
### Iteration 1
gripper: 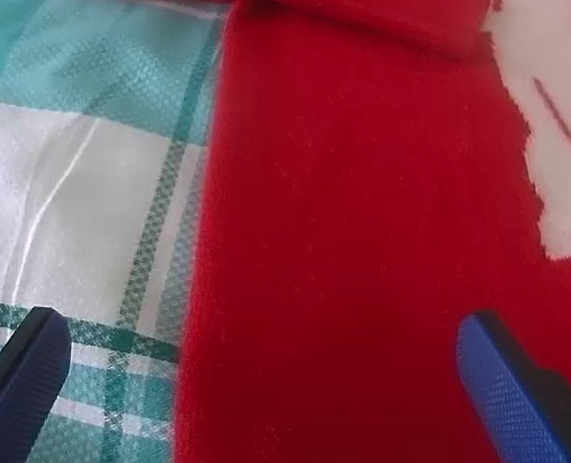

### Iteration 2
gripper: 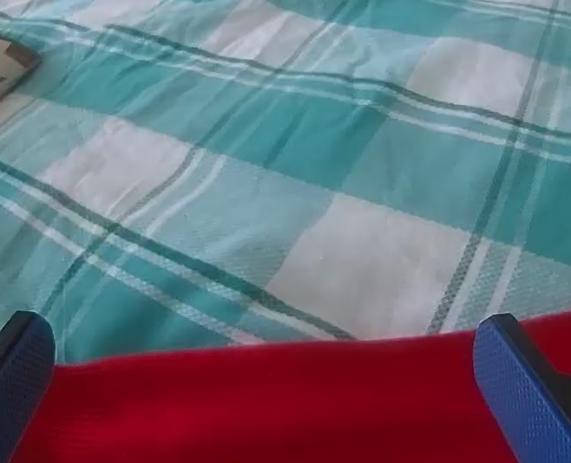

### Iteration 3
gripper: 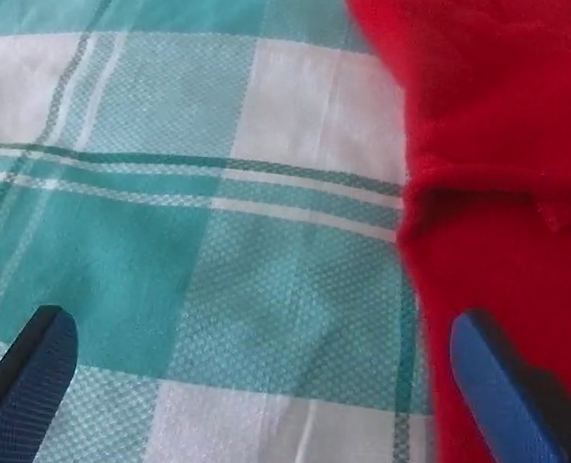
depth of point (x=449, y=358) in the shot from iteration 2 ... 0.219 m
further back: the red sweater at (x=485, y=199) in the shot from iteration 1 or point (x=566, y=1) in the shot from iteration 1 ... point (x=566, y=1) in the shot from iteration 1
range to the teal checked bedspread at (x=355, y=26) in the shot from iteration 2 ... 0.400 m
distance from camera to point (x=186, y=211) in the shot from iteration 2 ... 0.290 m
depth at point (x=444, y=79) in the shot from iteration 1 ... 0.204 m
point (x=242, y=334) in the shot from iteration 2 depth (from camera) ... 0.239 m
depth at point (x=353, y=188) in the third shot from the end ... 0.174 m
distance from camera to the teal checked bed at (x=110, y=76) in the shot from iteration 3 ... 0.245 m
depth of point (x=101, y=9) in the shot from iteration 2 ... 0.476 m
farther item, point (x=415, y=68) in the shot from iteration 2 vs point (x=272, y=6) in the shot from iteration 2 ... point (x=272, y=6) in the shot from iteration 2
